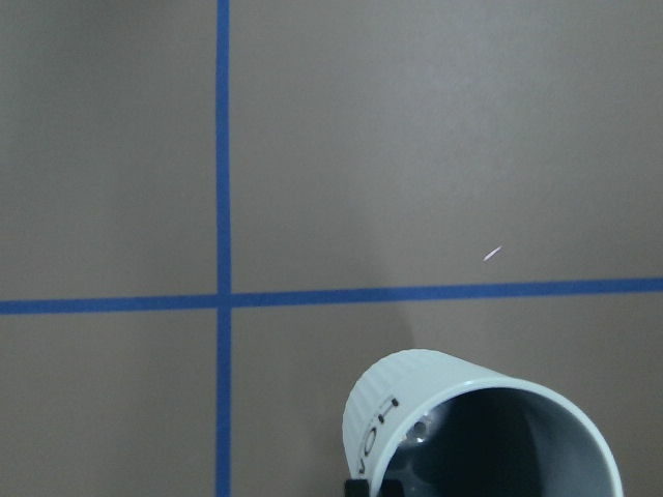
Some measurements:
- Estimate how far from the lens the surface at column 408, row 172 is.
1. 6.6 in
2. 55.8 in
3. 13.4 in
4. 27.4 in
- 3
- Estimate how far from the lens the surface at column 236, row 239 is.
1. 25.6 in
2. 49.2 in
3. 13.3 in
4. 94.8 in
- 3
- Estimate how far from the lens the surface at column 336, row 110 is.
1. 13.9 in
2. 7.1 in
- 1
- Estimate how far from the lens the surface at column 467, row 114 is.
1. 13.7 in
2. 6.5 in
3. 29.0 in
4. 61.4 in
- 1
